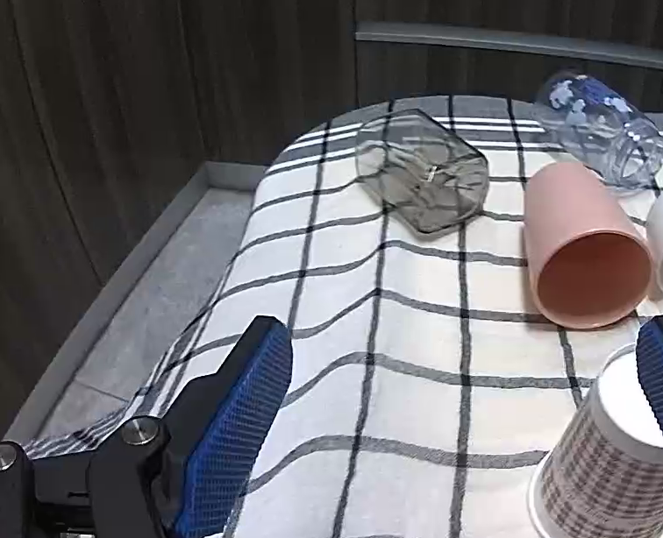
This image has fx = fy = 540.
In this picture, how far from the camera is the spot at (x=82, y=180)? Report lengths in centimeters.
84.5 cm
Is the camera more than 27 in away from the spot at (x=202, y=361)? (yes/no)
No
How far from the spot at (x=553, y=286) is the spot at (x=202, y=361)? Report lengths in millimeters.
214 mm
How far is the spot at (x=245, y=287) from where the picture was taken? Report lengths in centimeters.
35.9 cm
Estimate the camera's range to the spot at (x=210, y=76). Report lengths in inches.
42.7 in
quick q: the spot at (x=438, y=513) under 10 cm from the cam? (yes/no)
No
